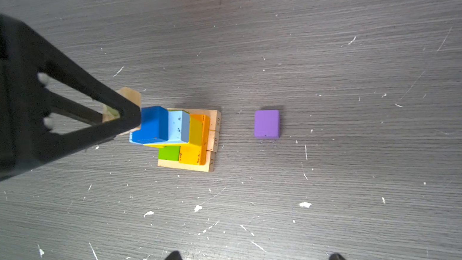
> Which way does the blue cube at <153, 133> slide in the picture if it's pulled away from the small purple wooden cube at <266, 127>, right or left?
left
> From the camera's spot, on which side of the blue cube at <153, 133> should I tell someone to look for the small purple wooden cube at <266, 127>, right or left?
right
